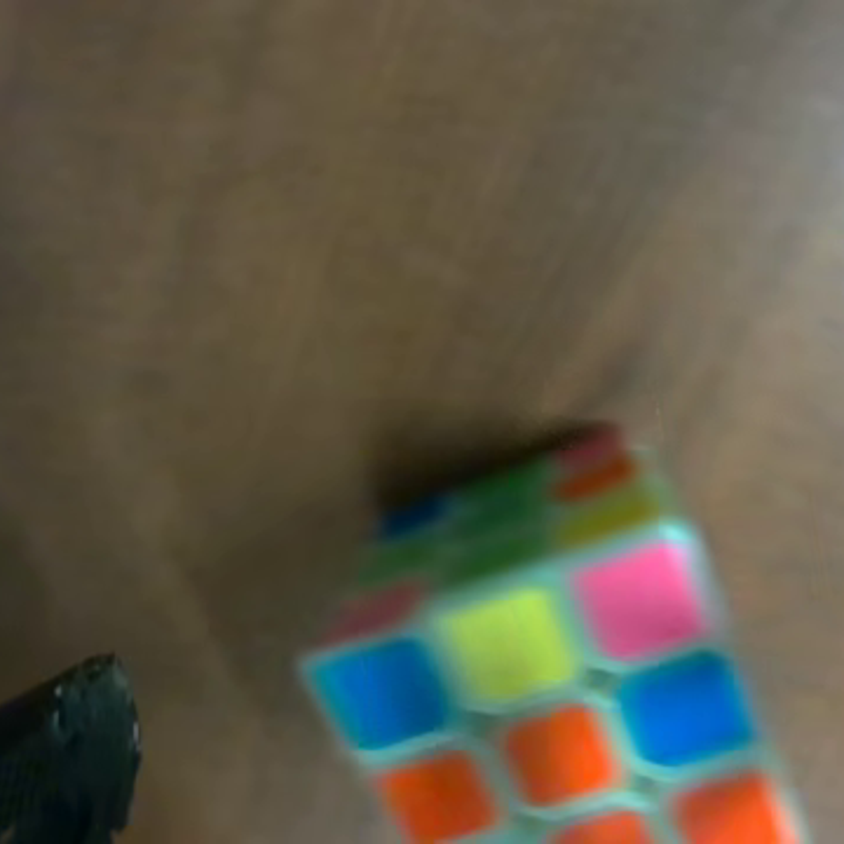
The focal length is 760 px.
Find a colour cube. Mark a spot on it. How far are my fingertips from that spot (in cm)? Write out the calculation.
Where the fingertips would meet: pixel (500, 698), depth: about 9.5 cm
Colour cube: pixel (521, 671), depth: about 10.4 cm
Forward = object depth - fingertip depth = 10.4 - 9.5 = 0.9 cm
Right of the fingertips: about 0.3 cm
Down from the fingertips: about 0.0 cm
Total distance = sqrt(forward^2 + right^2 + down^2) = sqrt(0.9^2 + 0.3^2 + 0.0^2) = 0.9 cm
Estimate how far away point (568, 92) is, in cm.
14.0
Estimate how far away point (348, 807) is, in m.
0.179
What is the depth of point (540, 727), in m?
0.106
